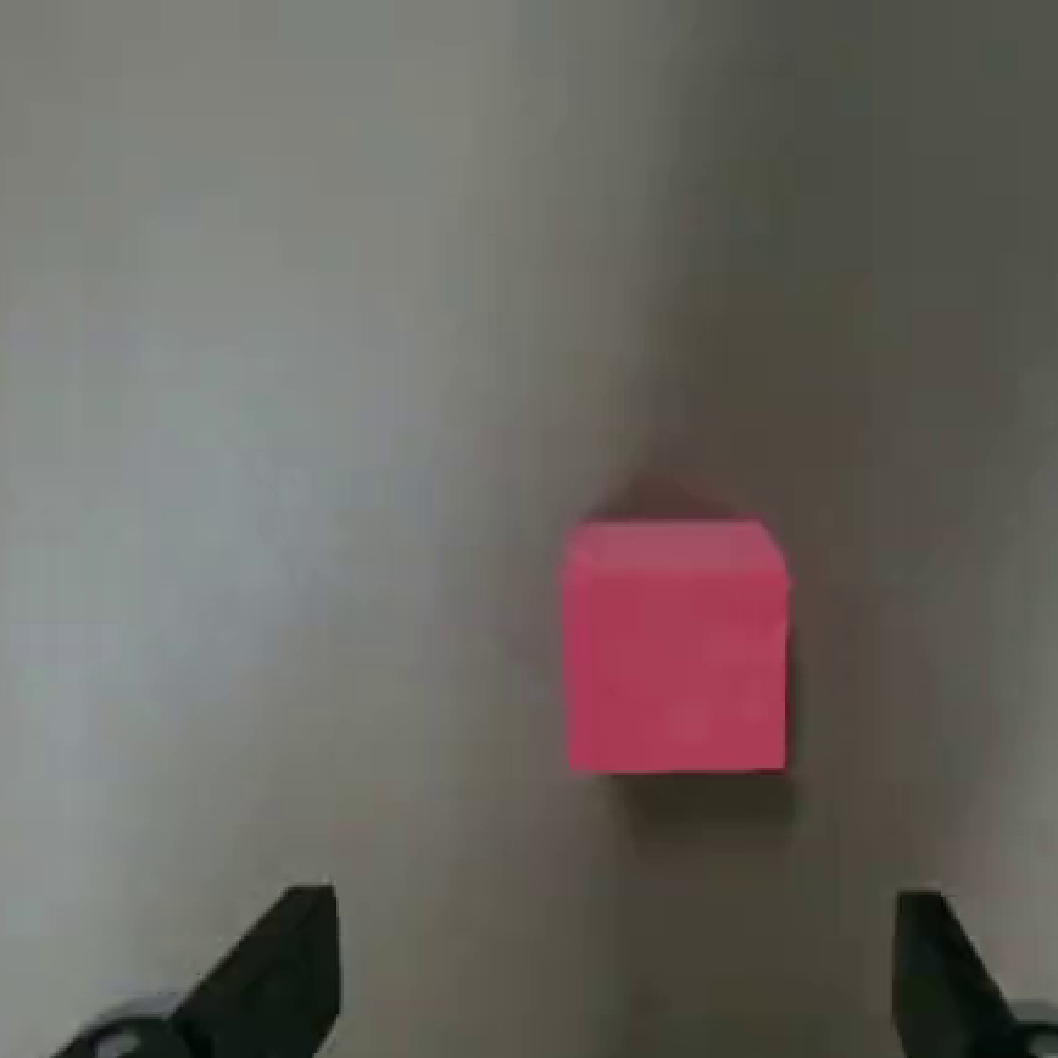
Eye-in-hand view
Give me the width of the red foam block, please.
6.1 centimetres wide.
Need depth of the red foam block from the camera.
The depth is 25.2 centimetres.
